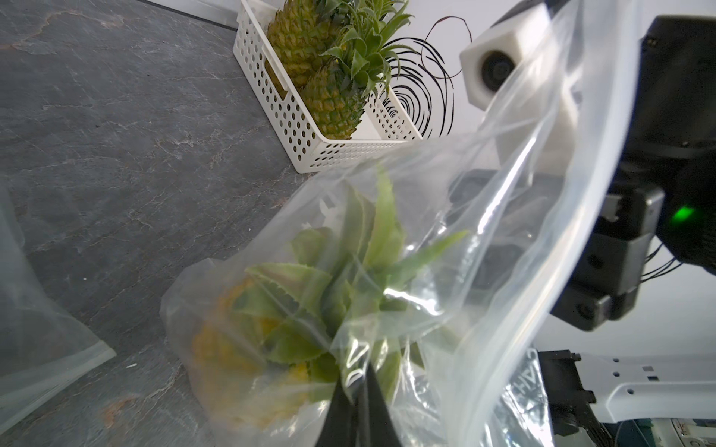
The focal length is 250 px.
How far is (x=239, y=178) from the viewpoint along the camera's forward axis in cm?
31.7

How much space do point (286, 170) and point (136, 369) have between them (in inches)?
10.44

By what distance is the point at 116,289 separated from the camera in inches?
7.80

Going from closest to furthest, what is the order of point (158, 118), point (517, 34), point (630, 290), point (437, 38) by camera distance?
point (517, 34)
point (630, 290)
point (158, 118)
point (437, 38)

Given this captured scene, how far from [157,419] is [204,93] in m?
0.35

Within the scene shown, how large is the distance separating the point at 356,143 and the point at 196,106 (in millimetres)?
219

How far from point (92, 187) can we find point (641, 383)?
607 millimetres

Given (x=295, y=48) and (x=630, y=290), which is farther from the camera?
(x=295, y=48)

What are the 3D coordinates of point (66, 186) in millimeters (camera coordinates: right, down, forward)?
(-240, -31, 207)

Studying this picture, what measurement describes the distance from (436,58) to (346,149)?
1.343 feet

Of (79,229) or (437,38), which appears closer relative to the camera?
(79,229)

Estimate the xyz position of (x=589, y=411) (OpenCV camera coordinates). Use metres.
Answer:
(0.292, 0.217, 0.312)

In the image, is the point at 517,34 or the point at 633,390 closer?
the point at 517,34

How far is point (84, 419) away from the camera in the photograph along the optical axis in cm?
16.1

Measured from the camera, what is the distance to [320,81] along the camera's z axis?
1.098 feet

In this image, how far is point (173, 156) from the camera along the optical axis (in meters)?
0.28

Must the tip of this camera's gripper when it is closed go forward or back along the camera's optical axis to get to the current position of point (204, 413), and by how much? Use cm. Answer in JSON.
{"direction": "forward", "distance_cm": 10.3}

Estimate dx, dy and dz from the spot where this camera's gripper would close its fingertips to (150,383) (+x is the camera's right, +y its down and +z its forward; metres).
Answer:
(-0.154, 0.061, 0.093)

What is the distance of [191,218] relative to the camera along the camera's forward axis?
25.9cm

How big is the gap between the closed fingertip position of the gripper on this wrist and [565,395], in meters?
0.39

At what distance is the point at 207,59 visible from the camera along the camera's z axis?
1.224 feet

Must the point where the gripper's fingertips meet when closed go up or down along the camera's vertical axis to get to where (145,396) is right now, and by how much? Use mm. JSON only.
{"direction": "down", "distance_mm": 67}

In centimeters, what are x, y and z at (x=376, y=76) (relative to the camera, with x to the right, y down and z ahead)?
(2.6, -17.7, 31.6)

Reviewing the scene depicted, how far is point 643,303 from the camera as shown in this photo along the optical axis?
0.53m

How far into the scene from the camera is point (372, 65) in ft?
1.01

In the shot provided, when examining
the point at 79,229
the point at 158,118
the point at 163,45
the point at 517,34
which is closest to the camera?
the point at 517,34

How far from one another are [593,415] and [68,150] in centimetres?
62.8
